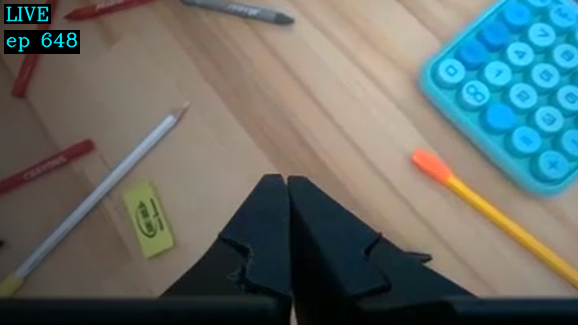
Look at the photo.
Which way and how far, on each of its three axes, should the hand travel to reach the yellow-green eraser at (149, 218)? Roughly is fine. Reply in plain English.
From the current fingertip position, the yellow-green eraser at (149, 218) is reached by moving 7 centimetres left, 12 centimetres down and 18 centimetres forward.
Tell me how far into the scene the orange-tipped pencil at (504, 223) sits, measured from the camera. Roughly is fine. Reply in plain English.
The orange-tipped pencil at (504, 223) has a depth from the camera of 29 centimetres.
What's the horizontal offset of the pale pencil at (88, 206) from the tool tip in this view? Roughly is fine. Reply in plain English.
The left/right gap between the gripper fingers and the pale pencil at (88, 206) measures 11 centimetres left.
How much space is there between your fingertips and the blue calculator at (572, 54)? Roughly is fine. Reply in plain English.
The Euclidean distance from the gripper fingertips to the blue calculator at (572, 54) is 28 centimetres.
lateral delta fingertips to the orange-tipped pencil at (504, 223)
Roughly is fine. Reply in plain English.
Centering the tool tip on the orange-tipped pencil at (504, 223) calls for a sideways translation of 15 centimetres right.
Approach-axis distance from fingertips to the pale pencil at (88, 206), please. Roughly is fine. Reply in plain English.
Depth-wise, along the approach, the pale pencil at (88, 206) lies in front of the fingers by 19 centimetres.
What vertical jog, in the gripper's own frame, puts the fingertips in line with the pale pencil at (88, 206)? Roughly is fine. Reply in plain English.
The up/down move of the end effector in its own frame that lines it up with the pale pencil at (88, 206) is 12 centimetres down.
